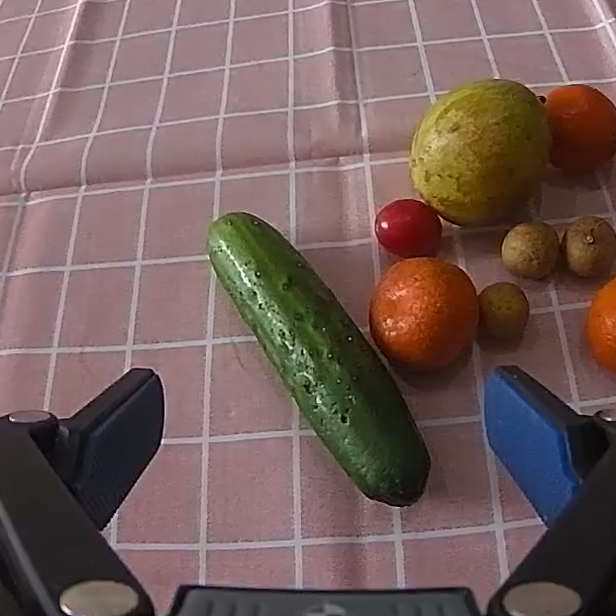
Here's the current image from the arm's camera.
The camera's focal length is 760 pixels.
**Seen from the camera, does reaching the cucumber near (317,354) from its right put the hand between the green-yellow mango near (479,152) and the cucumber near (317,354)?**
Yes

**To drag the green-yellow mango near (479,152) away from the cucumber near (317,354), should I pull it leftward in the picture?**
No

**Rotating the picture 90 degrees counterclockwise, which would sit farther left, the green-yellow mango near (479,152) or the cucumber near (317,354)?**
The green-yellow mango

